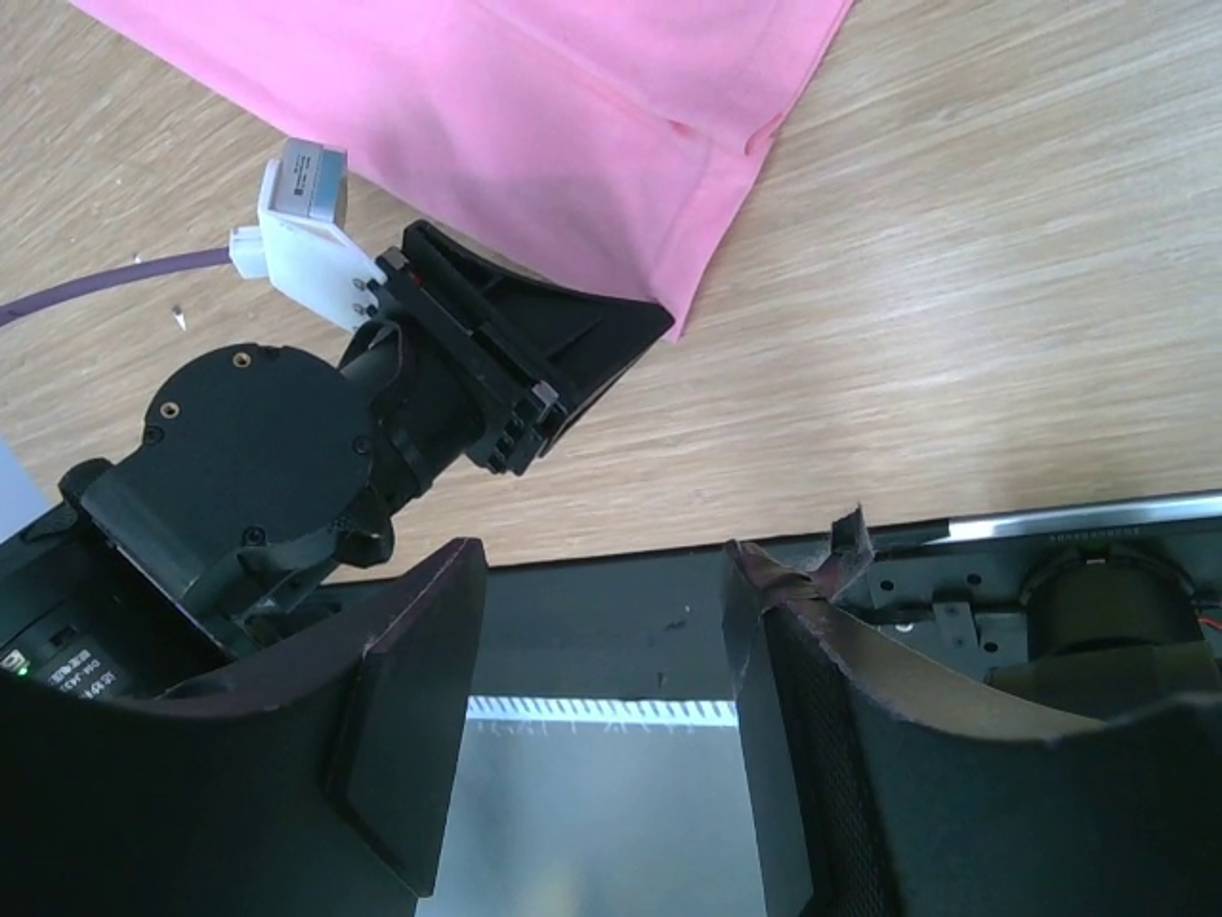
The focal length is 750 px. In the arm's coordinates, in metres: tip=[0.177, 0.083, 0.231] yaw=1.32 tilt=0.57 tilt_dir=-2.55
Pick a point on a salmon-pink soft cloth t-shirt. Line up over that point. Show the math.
Salmon-pink soft cloth t-shirt: pixel (583, 134)
Going straight down, the gripper lands at: (826, 277)
Error right in the image: about -0.116 m
Error up in the image: about 0.052 m
Image right, in the arm's axes = (cos(yaw), sin(yaw)) = (cos(1.32), sin(1.32)) = (0.248, 0.969)
Image up, in the arm's axes = (-sin(yaw), cos(yaw)) = (-0.969, 0.248)
Move = error right * image right + error up * image up = -0.116 * (0.248, 0.969) + 0.052 * (-0.969, 0.248) = (-0.079, -0.100) m
Goal = tip + move = (0.177, 0.083) + (-0.079, -0.100) = (0.098, -0.017) m
Length of the move = sqrt((-0.079)^2 + (-0.100)^2) = 0.127 m
Lined up to begin with (within 0.02 m)? 0.127 >= 0.02, so no
